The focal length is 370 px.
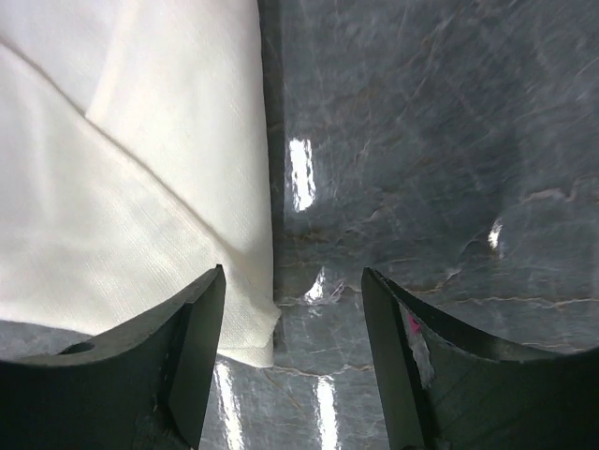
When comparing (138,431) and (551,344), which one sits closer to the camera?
(138,431)

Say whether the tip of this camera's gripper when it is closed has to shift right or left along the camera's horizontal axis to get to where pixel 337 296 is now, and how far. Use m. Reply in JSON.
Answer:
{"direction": "right", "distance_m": 0.020}

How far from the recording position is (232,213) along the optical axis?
0.158 m

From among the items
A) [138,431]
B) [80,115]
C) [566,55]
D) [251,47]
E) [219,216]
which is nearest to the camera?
[138,431]

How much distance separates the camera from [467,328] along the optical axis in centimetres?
8.6

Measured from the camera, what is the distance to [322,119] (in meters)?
0.147

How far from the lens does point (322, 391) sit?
184 mm

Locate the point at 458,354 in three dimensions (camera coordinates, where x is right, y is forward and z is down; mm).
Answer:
(28, 64, 23)

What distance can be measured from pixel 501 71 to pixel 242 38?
0.091 metres

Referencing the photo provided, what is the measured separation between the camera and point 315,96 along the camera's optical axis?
145 millimetres

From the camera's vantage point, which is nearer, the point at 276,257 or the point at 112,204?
the point at 276,257

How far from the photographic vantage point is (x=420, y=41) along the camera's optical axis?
12.7 cm

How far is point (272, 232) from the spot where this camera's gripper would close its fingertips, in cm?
2.9

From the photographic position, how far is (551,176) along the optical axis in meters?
0.124

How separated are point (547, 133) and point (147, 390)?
0.139 meters

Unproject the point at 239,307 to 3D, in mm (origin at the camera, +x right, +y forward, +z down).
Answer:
(-26, 165, 36)

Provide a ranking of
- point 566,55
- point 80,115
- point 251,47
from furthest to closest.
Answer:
point 80,115 > point 251,47 > point 566,55

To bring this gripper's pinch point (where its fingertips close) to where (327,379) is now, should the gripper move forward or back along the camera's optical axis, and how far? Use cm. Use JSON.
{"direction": "forward", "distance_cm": 3.2}

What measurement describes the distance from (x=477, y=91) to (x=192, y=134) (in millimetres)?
114

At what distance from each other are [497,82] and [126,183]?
0.571 ft

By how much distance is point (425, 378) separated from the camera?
0.078 metres

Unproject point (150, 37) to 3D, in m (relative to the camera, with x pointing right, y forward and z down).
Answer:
(-0.059, 0.146, -0.075)

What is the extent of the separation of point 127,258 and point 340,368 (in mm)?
123

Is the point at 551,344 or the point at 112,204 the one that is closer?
the point at 551,344

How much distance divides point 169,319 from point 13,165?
0.202 metres

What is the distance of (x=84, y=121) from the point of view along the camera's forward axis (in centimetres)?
19.1

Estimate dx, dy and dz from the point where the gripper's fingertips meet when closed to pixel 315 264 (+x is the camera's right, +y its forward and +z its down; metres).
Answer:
(0.010, 0.017, -0.003)
